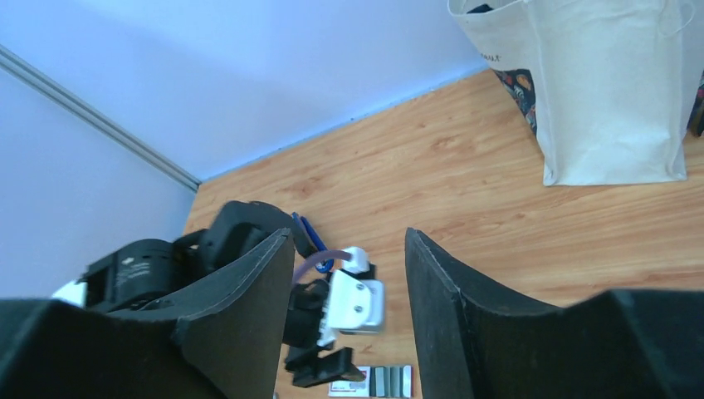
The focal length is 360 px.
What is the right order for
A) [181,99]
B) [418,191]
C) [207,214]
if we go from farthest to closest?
[207,214]
[181,99]
[418,191]

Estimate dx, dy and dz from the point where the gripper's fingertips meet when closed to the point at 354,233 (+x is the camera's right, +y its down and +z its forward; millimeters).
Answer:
(16, 48, 502)

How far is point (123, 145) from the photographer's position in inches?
37.56

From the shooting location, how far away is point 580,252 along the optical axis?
441 mm

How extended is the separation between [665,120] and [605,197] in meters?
0.110

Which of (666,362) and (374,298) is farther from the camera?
(374,298)

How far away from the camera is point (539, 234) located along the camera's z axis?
47.8 centimetres

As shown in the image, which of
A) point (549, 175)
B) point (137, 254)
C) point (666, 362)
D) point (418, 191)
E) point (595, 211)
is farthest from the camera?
point (418, 191)

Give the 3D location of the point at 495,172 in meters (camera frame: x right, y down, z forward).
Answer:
(0.233, -0.040, 0.564)

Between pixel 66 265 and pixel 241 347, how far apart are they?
92.4cm

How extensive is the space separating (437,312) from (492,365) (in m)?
0.034

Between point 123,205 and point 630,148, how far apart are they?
1.049m

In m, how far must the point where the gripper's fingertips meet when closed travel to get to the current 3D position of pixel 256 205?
0.181

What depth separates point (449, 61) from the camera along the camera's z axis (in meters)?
0.712

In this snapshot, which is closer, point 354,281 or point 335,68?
point 354,281

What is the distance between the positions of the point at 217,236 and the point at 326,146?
0.560 metres

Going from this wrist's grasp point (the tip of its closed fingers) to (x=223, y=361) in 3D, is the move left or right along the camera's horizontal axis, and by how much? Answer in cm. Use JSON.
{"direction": "left", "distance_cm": 1.9}

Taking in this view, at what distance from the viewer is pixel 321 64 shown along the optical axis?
29.11 inches

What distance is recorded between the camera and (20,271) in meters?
0.710

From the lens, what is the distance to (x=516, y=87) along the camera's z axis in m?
0.499

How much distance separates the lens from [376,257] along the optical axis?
59.9 cm

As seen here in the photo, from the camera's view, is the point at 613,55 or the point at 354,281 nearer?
the point at 354,281

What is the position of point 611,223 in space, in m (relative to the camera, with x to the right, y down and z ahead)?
(0.327, 0.032, 0.439)

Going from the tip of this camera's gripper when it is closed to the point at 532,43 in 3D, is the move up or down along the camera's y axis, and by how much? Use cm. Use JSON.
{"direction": "up", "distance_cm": 19.5}

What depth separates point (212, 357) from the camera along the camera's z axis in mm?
66

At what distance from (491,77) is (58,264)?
3.224ft

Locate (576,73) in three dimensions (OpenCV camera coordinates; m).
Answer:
(0.260, -0.141, 0.402)
